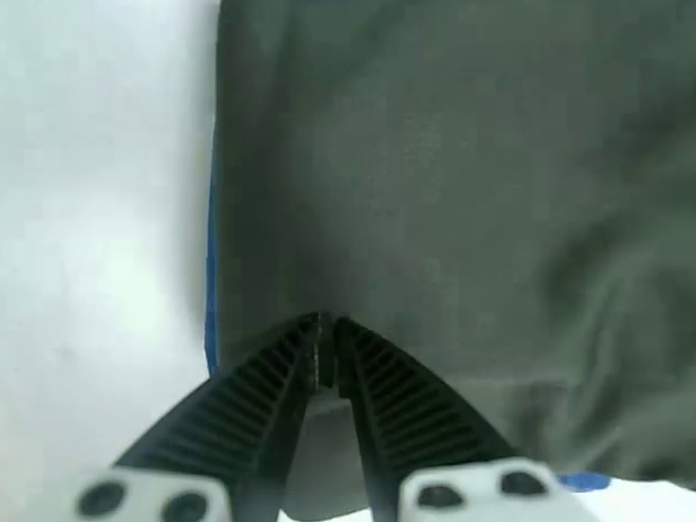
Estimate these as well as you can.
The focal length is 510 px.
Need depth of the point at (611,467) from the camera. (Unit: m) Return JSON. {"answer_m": 0.180}
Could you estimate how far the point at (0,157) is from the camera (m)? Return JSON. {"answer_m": 0.179}
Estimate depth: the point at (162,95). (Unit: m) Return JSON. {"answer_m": 0.173}
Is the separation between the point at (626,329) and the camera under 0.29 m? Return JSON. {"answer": true}
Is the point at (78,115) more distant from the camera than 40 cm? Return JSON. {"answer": false}
